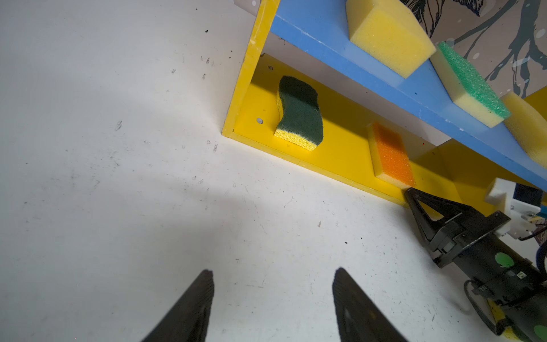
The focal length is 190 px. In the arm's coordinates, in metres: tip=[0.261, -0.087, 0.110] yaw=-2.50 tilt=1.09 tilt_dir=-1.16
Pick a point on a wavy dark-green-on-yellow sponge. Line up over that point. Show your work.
Wavy dark-green-on-yellow sponge: pixel (300, 124)
Going straight down, the gripper lands at: (223, 290)
Gap right in the image: about 0.074 m
Gap up in the image: about 0.183 m
Image right, in the arm's axes = (cos(yaw), sin(yaw)) = (cos(-2.50), sin(-2.50)) = (-0.801, -0.598)
Image up, in the arm's axes = (-sin(yaw), cos(yaw)) = (0.598, -0.801)
Move = gap right * image right + gap up * image up = 0.074 * (-0.801, -0.598) + 0.183 * (0.598, -0.801) = (0.050, -0.191) m
Goal = tip + move = (0.261, -0.087) + (0.050, -0.191) = (0.311, -0.278) m
Distance to move = sqrt(0.050^2 + (-0.191)^2) = 0.197 m
Lined up before the move (within 0.02 m)? 0.197 >= 0.02, so no
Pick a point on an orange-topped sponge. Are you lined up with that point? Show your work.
Orange-topped sponge: pixel (388, 152)
Going straight down, the gripper lands at: (223, 290)
Gap right in the image: about 0.253 m
Gap up in the image: about 0.194 m
Image right, in the arm's axes = (cos(yaw), sin(yaw)) = (cos(-2.50), sin(-2.50)) = (-0.801, -0.598)
Image up, in the arm's axes = (-sin(yaw), cos(yaw)) = (0.598, -0.801)
Move = gap right * image right + gap up * image up = 0.253 * (-0.801, -0.598) + 0.194 * (0.598, -0.801) = (-0.087, -0.307) m
Goal = tip + move = (0.261, -0.087) + (-0.087, -0.307) = (0.174, -0.394) m
Distance to move = sqrt((-0.087)^2 + (-0.307)^2) = 0.319 m
Lined up (within 0.02 m)? 0.319 >= 0.02, so no
